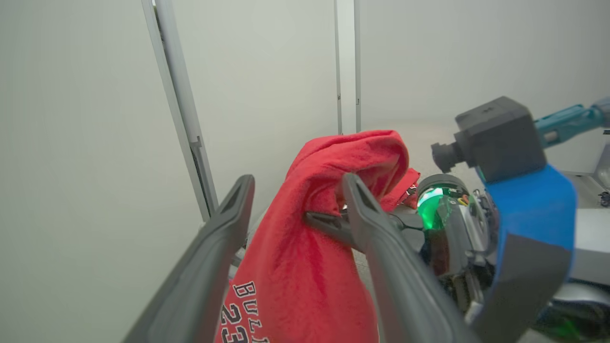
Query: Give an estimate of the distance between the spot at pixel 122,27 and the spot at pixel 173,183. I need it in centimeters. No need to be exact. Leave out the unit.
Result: 37
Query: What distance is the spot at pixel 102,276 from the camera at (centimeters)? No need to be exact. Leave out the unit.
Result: 48
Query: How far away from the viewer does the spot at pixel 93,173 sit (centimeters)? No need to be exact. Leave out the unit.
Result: 45
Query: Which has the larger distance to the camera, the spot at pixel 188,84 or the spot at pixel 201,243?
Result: spot at pixel 188,84
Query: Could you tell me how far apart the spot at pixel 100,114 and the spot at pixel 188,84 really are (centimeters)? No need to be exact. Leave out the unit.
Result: 22
